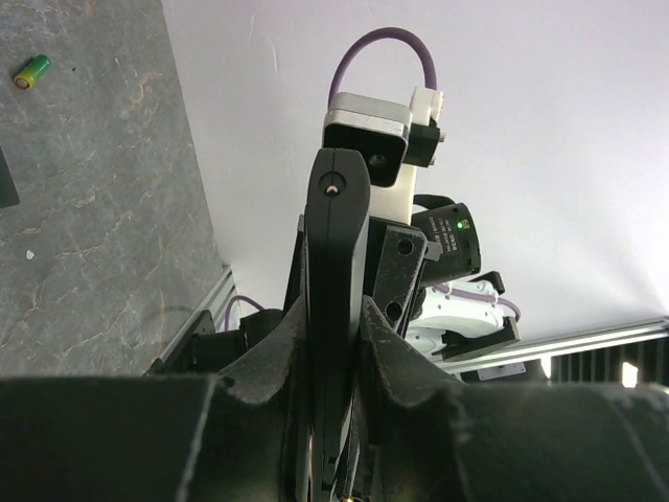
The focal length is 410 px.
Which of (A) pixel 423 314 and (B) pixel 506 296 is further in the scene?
(B) pixel 506 296

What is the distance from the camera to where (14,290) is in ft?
0.861

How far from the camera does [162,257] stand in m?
0.504

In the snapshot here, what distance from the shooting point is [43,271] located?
0.957 ft

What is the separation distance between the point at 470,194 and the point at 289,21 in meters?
0.461

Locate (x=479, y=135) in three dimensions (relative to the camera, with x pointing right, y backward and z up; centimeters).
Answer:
(26.3, -77.7, 22.2)

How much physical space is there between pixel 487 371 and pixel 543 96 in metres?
0.645

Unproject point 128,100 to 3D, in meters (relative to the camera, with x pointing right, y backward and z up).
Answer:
(-0.250, -0.477, 0.177)

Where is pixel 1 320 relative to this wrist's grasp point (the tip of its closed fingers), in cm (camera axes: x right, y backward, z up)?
(-20.6, -9.9, -2.3)

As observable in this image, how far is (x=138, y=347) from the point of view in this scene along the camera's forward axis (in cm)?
40.9

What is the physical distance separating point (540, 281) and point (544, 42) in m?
0.463

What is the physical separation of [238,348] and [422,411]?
494mm

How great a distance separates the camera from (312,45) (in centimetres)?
72.0

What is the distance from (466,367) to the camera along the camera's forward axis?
91.4 cm

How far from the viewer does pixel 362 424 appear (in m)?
0.098

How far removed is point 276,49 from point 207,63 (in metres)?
0.122

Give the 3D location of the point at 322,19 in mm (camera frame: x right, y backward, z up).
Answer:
(-33, -711, 406)

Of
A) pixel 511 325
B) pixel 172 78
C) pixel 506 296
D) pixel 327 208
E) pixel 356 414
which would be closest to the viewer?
pixel 327 208

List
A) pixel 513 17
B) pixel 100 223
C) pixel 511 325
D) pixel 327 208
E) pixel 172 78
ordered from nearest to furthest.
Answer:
pixel 327 208, pixel 100 223, pixel 511 325, pixel 172 78, pixel 513 17

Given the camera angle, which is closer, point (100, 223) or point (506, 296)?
point (100, 223)

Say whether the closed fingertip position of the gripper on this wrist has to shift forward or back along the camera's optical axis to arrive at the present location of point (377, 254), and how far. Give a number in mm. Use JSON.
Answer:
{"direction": "forward", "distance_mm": 64}

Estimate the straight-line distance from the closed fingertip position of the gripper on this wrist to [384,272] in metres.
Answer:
0.063

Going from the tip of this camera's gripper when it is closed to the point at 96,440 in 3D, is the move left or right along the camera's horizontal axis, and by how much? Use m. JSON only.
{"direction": "left", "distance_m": 0.016}

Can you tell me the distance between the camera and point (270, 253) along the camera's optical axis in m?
0.808

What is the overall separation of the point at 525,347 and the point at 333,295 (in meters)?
0.923

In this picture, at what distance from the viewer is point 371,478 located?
0.079 m
